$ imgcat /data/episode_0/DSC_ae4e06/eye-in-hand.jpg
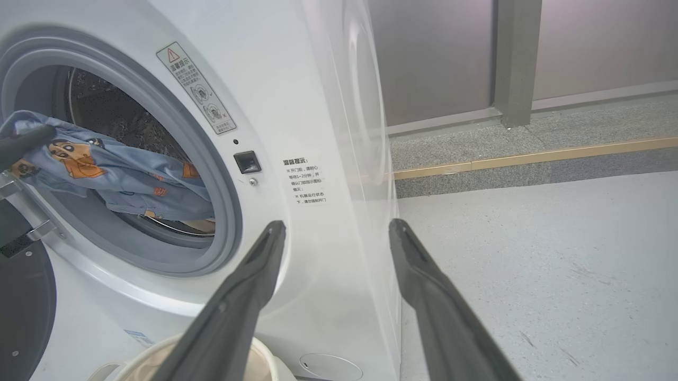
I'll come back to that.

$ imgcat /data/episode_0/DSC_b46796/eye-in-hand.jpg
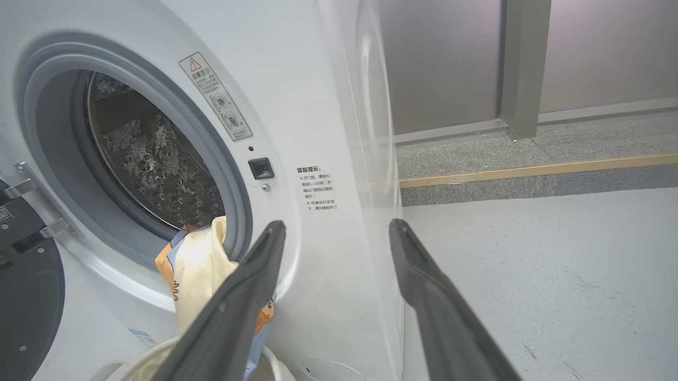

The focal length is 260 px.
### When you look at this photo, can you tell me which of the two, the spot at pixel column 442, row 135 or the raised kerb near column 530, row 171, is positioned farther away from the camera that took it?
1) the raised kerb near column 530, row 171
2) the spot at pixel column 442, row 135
2

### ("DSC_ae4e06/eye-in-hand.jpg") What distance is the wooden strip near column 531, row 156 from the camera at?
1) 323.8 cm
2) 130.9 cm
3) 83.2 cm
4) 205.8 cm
3

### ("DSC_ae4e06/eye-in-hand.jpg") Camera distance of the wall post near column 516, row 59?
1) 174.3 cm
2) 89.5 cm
2

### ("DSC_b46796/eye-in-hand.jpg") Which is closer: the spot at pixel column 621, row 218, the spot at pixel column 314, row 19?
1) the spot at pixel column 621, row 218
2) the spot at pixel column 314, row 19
2

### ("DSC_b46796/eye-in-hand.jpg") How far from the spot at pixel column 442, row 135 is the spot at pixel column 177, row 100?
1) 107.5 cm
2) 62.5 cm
1

